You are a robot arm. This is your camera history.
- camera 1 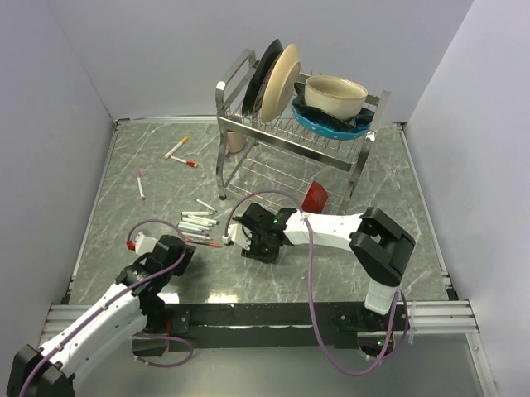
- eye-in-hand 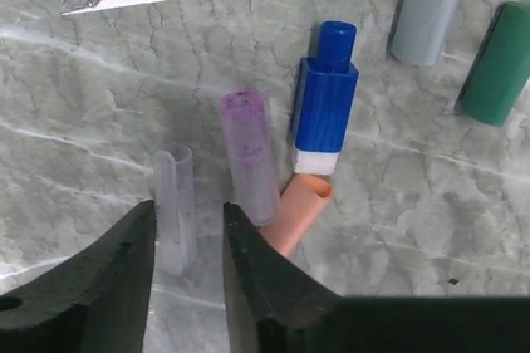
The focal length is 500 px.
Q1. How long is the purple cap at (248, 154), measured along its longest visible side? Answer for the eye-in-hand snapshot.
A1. I make the purple cap at (248, 154) about 1.6 inches.

